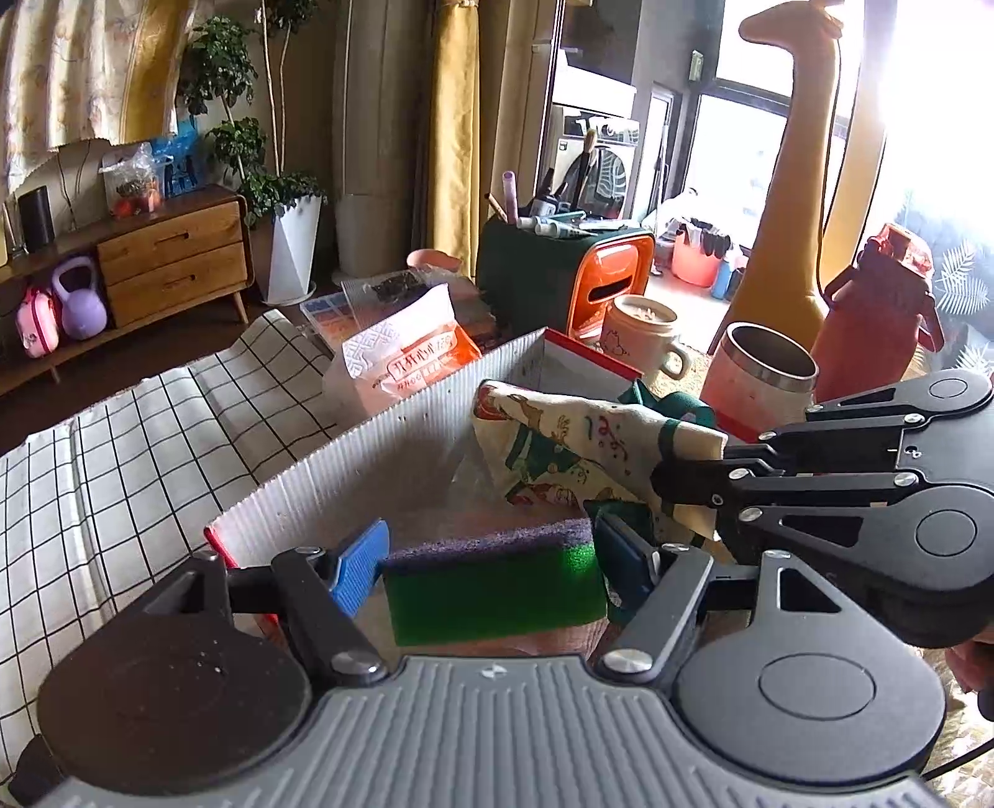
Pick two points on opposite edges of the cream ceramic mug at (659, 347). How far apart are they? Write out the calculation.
Physical span ≈ 10.2 cm
Opposite edges: (607, 307), (689, 369)
Span in the image = √((689 - 607)² + (369 - 307)²) = 103 px
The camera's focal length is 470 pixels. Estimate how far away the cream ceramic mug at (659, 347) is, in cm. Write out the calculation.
Depth = focal length · physical span / span in the image = 470 · 10.2 / 103 = 46.5 cm
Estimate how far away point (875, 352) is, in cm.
29.6
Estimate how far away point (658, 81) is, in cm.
181.1
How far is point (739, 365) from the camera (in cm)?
30.0
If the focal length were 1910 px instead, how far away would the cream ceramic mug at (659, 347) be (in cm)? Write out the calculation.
Depth = focal length · physical span / span in the image = 1910 · 10.2 / 103 = 189.1 cm
